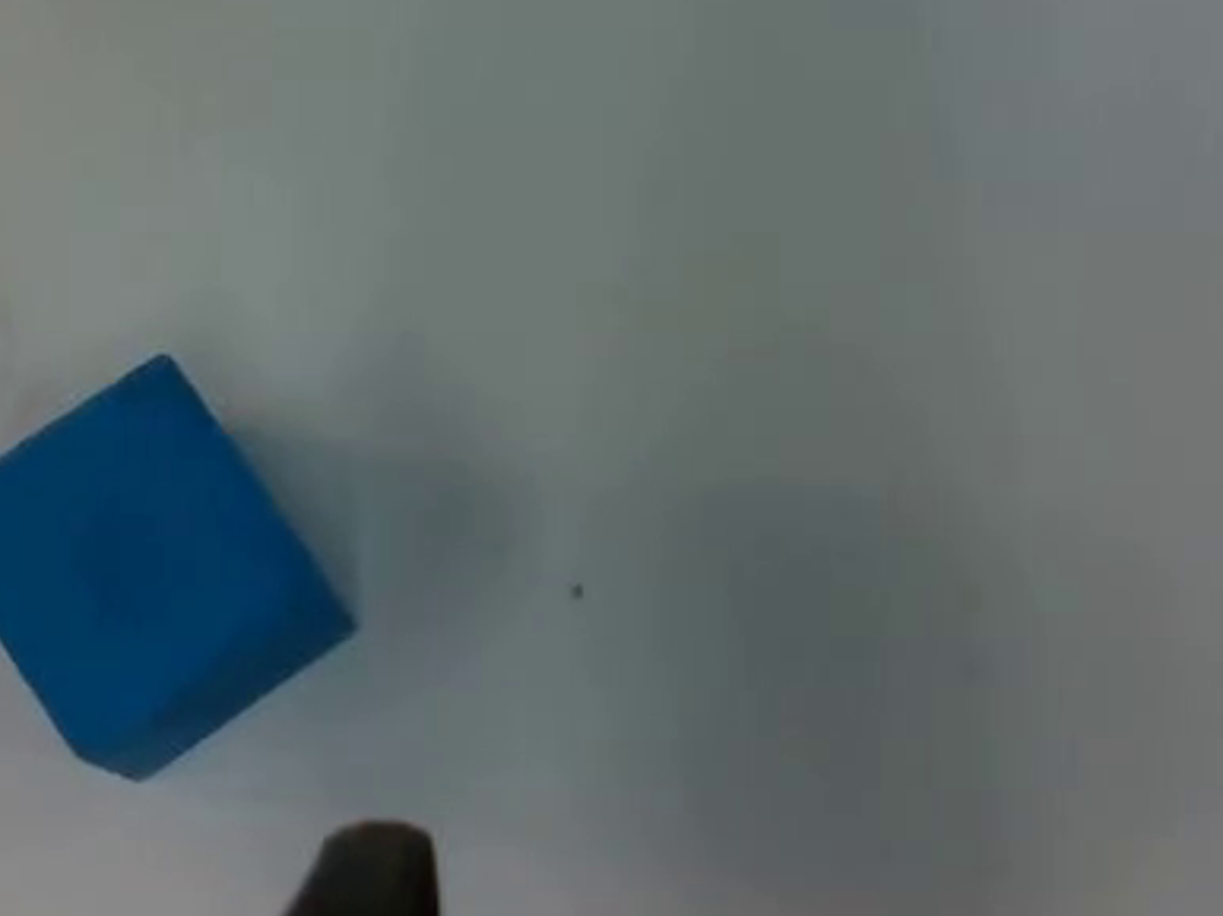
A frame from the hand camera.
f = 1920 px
- I'm curious how wide the blue block at [121, 549] is. (in metres)
- ~0.048 metres
